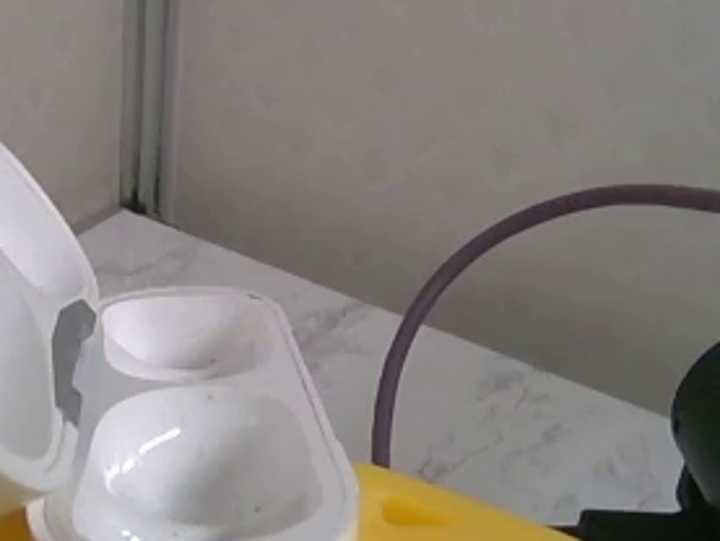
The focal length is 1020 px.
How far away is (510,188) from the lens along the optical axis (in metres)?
0.792

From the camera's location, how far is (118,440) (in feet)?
0.226

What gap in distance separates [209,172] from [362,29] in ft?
0.686

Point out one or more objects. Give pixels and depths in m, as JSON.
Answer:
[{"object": "white charging case", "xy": [193, 492], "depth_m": 0.069}]

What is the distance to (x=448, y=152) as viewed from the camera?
2.626 ft

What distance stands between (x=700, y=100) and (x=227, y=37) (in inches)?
14.51

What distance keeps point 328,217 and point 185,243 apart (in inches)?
4.92

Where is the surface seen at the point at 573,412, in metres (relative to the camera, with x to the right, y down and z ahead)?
(0.138, 0.092, 0.714)

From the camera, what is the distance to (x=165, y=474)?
0.226 ft

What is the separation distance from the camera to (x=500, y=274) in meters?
0.825

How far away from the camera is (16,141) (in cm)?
76.5

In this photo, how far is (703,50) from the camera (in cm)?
69.2

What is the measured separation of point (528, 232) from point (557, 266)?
0.033 metres

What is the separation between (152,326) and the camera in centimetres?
8.6

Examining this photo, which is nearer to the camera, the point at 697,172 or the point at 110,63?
the point at 697,172

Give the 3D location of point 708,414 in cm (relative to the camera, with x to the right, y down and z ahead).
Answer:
(8.4, 3.5, 27.0)

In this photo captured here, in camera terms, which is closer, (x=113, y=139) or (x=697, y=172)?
(x=697, y=172)

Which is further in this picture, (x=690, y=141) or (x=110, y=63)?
(x=110, y=63)
